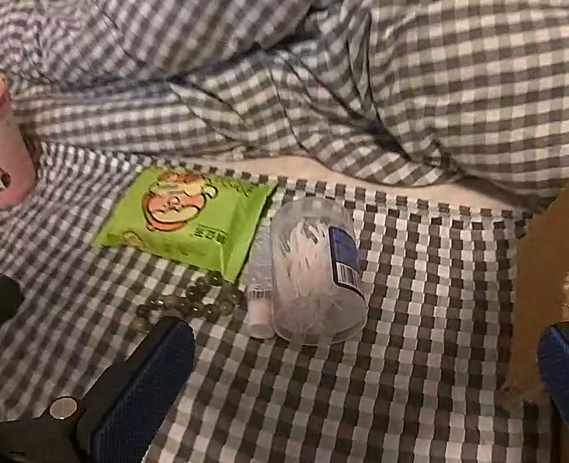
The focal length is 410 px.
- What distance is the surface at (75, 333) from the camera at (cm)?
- 29.7 cm.
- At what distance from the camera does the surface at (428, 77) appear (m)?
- 0.282 m.
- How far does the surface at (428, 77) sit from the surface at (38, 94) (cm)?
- 47.2 cm.
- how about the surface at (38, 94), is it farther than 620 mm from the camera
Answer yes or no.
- No.
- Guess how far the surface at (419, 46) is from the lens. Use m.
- 0.274 m.
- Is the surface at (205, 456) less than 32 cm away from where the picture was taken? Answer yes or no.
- Yes.
